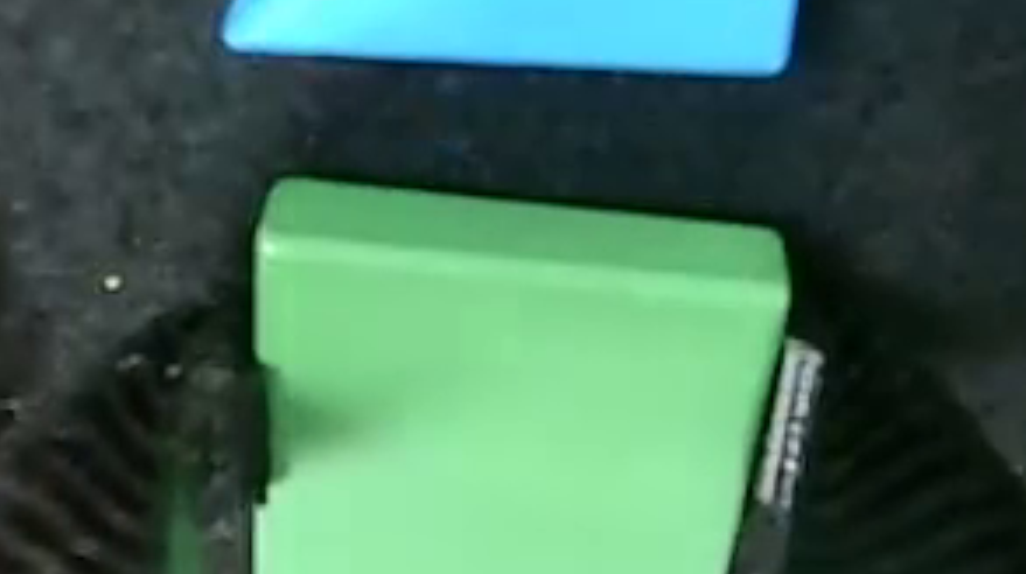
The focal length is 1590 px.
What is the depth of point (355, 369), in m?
0.11
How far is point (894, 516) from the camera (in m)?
0.10
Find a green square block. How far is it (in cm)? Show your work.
Pixel: (513, 386)
Edges: (272, 392), (752, 443)
Span in the image = sqrt((752 - 272)**2 + (443 - 392)**2) = 483 px
Actual span ~ 3.5 cm
Distance from the camera = focal length * actual span / span in the image = 1590 * 3.5 / 483 = 11.5 cm
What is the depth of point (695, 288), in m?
0.11
